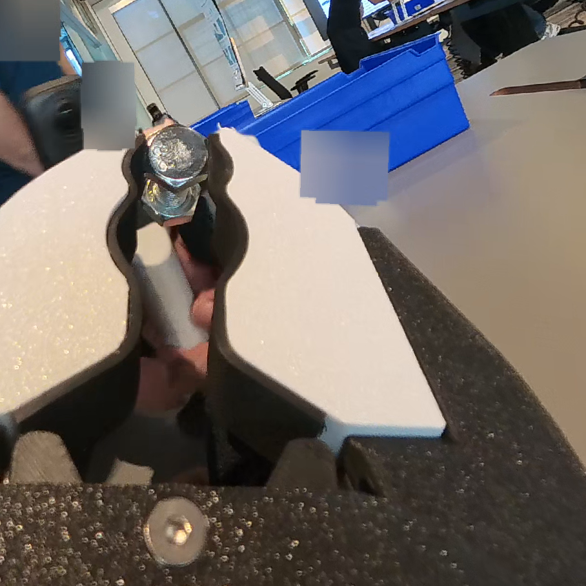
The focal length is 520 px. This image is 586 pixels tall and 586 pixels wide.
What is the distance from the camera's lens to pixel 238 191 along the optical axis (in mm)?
103

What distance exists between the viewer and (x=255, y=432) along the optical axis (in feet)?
0.259

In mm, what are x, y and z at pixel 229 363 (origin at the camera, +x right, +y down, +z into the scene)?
(-9, 9, 75)

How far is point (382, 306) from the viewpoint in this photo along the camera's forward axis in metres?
0.088

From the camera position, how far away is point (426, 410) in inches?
3.03

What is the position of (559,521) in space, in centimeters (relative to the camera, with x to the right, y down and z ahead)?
(2.6, 2.2, 7.1)

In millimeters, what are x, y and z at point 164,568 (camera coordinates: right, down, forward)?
(-13, 24, 54)

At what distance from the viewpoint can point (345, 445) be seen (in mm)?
72

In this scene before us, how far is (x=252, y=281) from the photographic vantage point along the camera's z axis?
0.086 meters

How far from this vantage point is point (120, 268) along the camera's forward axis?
0.294ft

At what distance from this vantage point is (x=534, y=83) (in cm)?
60.0

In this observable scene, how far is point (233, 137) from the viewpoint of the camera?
0.117m
